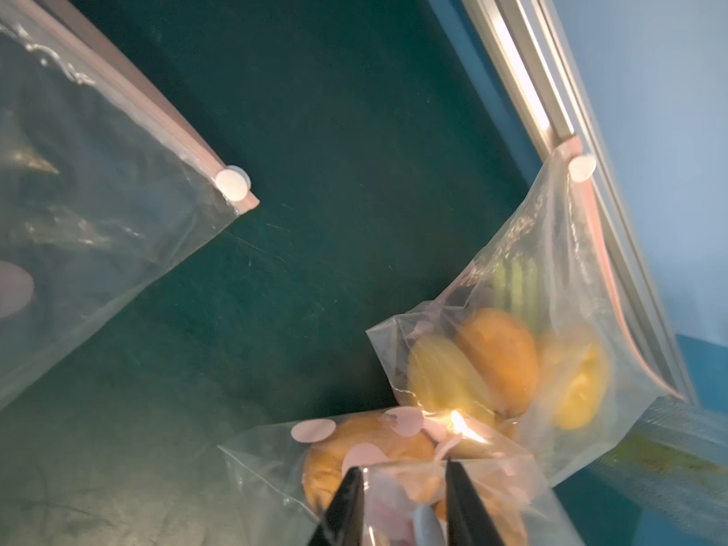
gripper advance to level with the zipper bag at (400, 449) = 0.042 m
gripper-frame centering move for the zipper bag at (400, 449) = left: 0.002 m / down: 0.048 m
